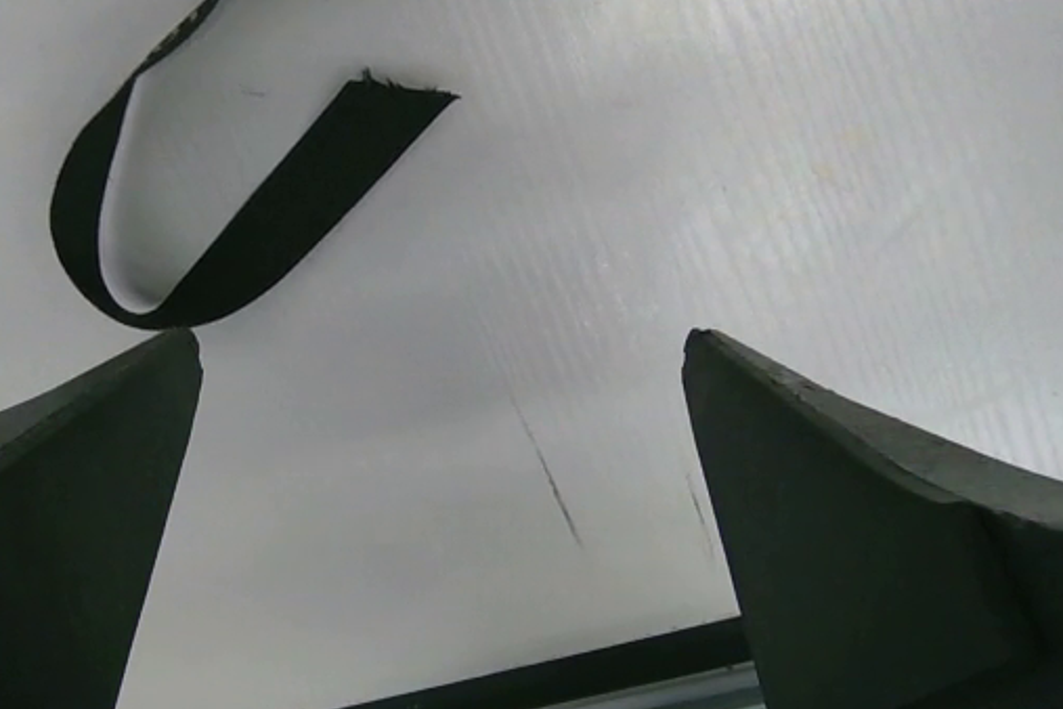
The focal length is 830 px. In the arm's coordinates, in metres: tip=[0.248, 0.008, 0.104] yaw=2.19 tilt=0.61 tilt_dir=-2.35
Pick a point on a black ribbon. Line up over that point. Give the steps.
Black ribbon: at (374, 120)
Spot straight below the gripper: (481, 220)
Error right in the picture ≈ -0.030 m
Error up in the picture ≈ 0.029 m
Picture right, in the arm's axes = (cos(yaw), sin(yaw)) = (cos(2.19), sin(2.19)) = (-0.580, 0.814)
Picture up, in the arm's axes = (-sin(yaw), cos(yaw)) = (-0.814, -0.580)
Move = error right · picture right + error up · picture up = -0.030 · (-0.580, 0.814) + 0.029 · (-0.814, -0.580) = (-0.006, -0.041) m
New position = tip + move = (0.248, 0.008) + (-0.006, -0.041) = (0.242, -0.033) m
Length of the move = √((-0.006)² + (-0.041)²) = 0.041 m
Lined up before moving (within 0.02 m)? 0.041 ≥ 0.02, so no
